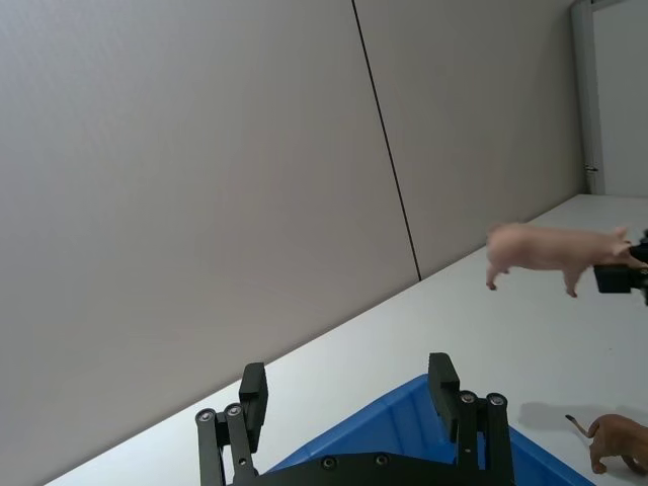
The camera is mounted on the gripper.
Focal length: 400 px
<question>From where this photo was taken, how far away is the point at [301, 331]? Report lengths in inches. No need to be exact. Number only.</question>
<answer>22</answer>
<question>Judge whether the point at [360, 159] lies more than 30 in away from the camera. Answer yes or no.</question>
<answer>no</answer>
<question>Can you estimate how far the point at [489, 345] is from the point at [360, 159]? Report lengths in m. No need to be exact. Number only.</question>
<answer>0.30</answer>
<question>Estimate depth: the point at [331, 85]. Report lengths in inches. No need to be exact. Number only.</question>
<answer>21</answer>
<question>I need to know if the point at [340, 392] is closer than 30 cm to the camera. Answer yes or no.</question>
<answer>no</answer>
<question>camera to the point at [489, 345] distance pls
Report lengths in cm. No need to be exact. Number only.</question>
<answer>46</answer>
